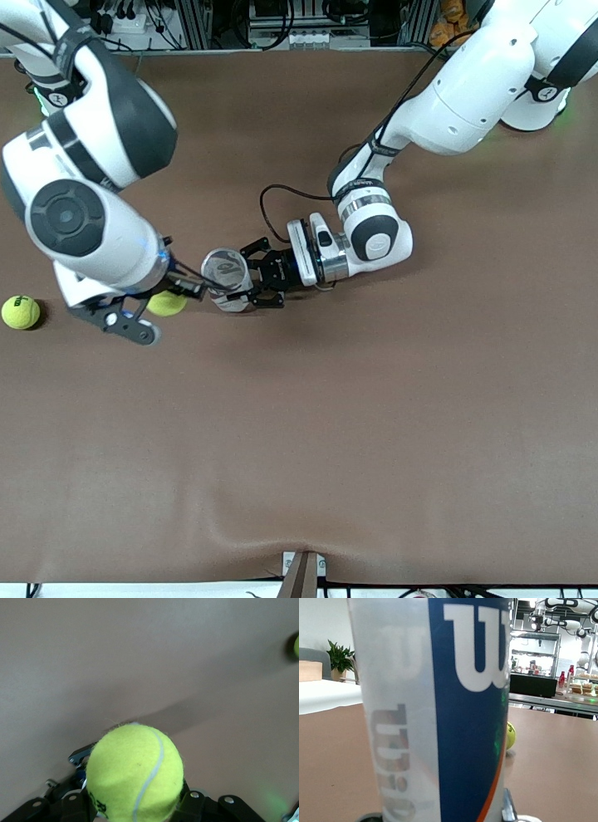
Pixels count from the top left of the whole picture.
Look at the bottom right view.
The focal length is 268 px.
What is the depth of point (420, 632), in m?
0.07
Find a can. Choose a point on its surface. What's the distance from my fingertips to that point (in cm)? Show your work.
Where the fingertips would meet: at (453, 811), depth ≈ 16.4 cm
Can: at (430, 701), depth ≈ 8.0 cm
Ahead = object depth - fingertip depth = 8.0 - 16.4 = -8.4 cm
Right of the fingertips ≈ -0.2 cm
Down from the fingertips ≈ -6.5 cm
Distance = √(ahead² + right² + down²) = √((-8.4)² + (-0.2)² + (-6.5)²) = 10.6 cm
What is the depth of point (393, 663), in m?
0.08
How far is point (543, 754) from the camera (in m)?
0.58
